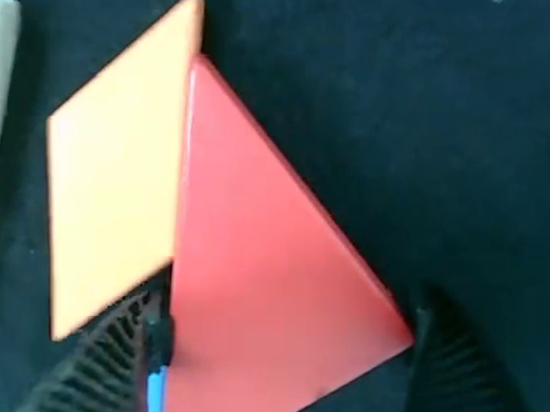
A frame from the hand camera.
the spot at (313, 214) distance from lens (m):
0.11
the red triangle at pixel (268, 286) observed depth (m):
0.11
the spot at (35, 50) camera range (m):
0.11
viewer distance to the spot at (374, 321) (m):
0.12
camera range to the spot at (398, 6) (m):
0.11
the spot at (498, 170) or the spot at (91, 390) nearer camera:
spot at (91, 390)
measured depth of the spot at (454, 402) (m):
0.09
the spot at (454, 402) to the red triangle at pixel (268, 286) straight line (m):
0.04
